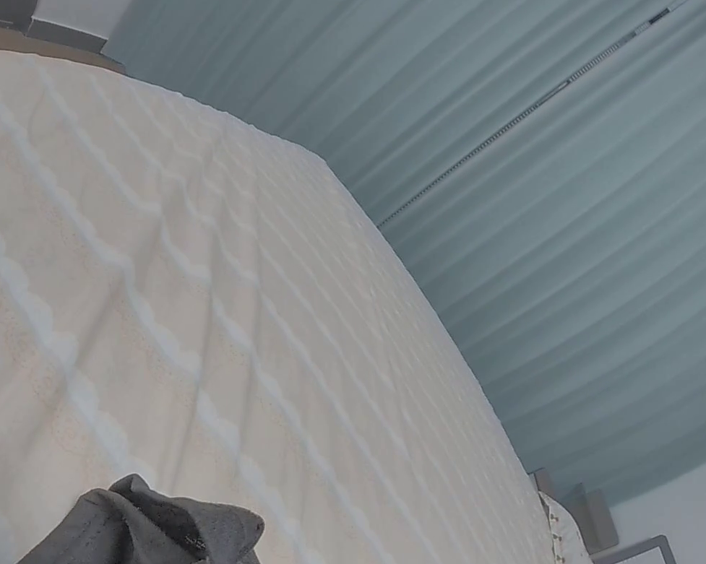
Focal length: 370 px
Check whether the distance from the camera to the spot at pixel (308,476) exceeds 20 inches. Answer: no
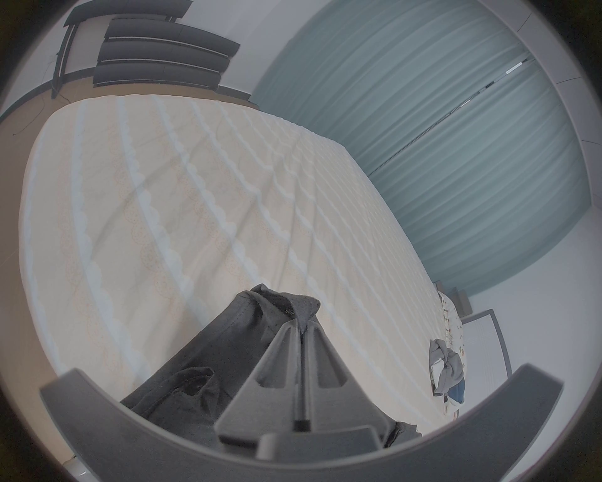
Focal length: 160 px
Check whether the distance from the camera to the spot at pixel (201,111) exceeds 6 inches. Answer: yes
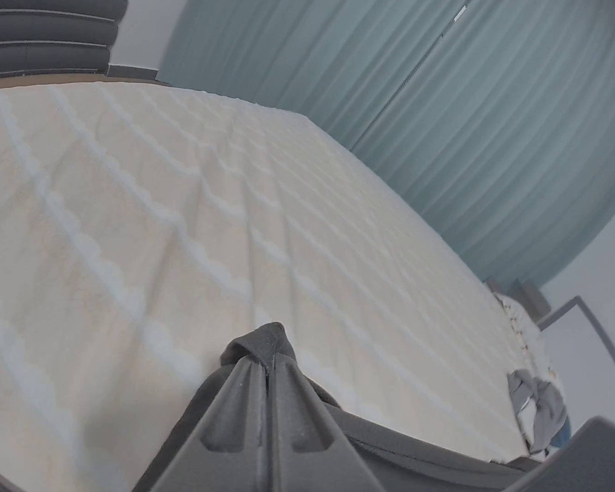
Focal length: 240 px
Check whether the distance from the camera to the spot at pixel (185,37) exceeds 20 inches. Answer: yes
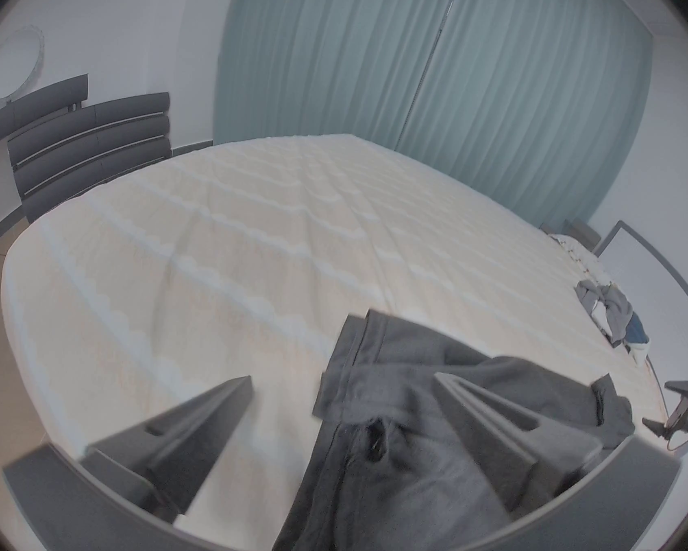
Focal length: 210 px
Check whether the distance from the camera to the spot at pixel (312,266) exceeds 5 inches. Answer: yes
